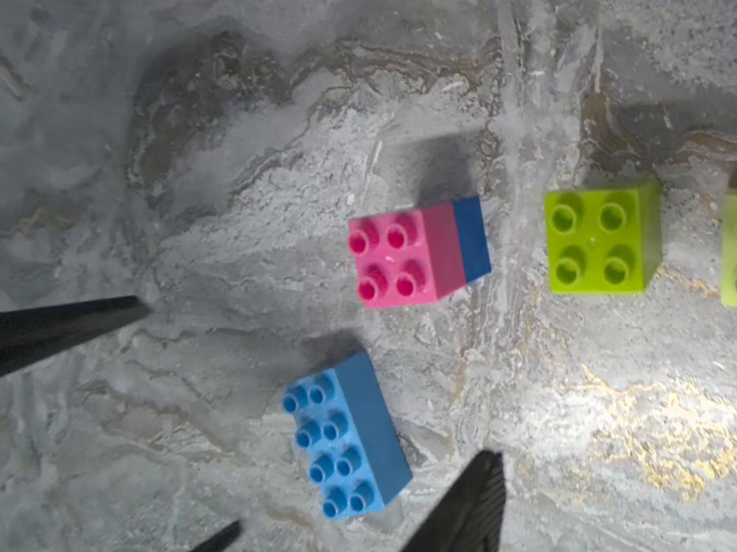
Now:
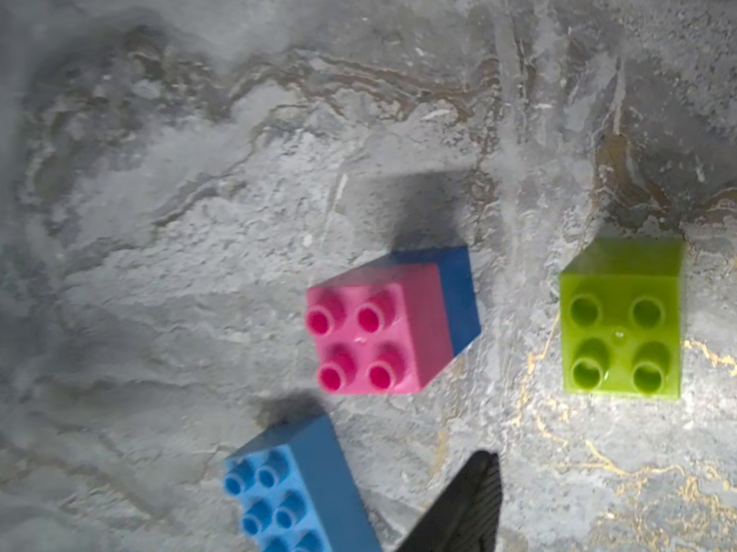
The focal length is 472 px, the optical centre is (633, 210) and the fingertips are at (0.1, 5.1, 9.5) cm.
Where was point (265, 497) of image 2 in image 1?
[315, 416]
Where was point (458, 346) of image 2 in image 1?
[470, 274]
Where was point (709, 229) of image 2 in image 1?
[677, 169]
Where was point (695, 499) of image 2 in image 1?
[677, 413]
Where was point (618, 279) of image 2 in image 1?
[589, 194]
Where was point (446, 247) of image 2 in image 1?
[461, 198]
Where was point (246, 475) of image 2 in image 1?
[299, 395]
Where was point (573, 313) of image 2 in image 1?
[554, 222]
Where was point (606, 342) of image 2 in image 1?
[582, 248]
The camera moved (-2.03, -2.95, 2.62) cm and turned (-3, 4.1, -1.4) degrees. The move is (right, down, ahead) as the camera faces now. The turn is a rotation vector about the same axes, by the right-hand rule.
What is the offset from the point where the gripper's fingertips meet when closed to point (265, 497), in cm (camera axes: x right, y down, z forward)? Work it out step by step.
Match in image 1: (315, 416)
Lens distortion: small
With the camera's turn undone = (315, 416) rotated by (3, -4.1, 1.4) degrees = (266, 389)
Parallax in y = 389 - 497 = -108 px
Pixels from centre = 389 - 210 = 179 px
Depth = (focal length × move down - pixels from centre × move ahead) / parallax = (472 × (-2.95) - 179 × 2.62) / (-108) = (-1392.4 - 468.98) / (-108) = -1861.38 / (-108) = 17.2 cm
Right of the camera ≈ -13.4 cm
Down from the camera ≈ 9.8 cm
From the fingertips = (right, down, depth) - fingertips = (-13.4, 9.8, 17.2) - (0.1, 5.1, 9.5) = (-13.5, 4.7, 7.7) cm
Would the fingertips close on that exact spot? no
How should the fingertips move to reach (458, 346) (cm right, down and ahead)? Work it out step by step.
Match in image 1: (470, 274)
Lens distortion: small
With the camera's turn undone = (470, 274) rotated by (3, -4.1, 1.4) degrees = (431, 246)
Parallax in y = 246 - 346 = -100 px
Pixels from centre = 246 - 210 = 36 px
Depth = (focal length × move down - pixels from centre × move ahead) / parallax = (472 × (-2.95) - 36 × 2.62) / (-100) = (-1392.4 - 94.32) / (-100) = -1486.72 / (-100) = 14.9 cm
Right of the camera ≈ -5.5 cm
Down from the camera ≈ 4.0 cm
From the fingertips = (right, down, depth) - fingertips = (-5.5, 4.0, 14.9) - (0.1, 5.1, 9.5) = (-5.6, -1.1, 5.4) cm
Would the fingertips close on that exact spot? no
